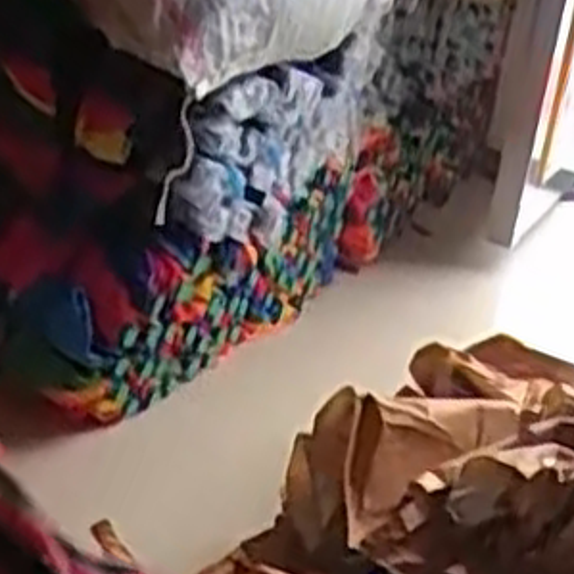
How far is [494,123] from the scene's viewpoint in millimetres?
2220

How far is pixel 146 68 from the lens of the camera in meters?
1.344

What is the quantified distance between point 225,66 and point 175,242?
9.11 inches

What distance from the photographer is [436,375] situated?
150.0 centimetres

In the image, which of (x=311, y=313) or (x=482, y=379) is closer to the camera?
(x=482, y=379)

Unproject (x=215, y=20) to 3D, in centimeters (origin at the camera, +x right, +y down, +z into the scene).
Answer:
(-6.8, -25.9, 126.6)

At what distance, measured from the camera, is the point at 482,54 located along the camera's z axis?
209.6cm

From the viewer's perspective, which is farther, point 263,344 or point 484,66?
point 484,66

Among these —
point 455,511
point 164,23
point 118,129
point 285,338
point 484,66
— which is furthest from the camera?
point 484,66

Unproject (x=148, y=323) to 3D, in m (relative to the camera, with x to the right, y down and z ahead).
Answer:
(-0.156, 0.042, 1.462)

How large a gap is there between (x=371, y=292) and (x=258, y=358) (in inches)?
8.06

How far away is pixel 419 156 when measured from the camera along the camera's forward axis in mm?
2001

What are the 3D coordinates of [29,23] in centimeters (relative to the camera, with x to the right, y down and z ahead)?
(-28.0, -28.7, 143.7)

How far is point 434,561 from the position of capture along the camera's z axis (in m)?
1.058

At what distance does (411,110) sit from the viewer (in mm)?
1910

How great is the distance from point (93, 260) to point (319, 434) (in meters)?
0.439

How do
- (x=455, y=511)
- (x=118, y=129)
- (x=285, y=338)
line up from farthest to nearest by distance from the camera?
1. (x=285, y=338)
2. (x=118, y=129)
3. (x=455, y=511)

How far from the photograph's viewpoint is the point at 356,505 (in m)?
1.108

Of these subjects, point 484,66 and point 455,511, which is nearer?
point 455,511

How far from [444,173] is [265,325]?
0.555 metres

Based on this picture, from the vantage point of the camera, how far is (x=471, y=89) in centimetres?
219.8

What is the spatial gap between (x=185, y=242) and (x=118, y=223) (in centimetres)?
7.6

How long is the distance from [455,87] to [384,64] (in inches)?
16.06
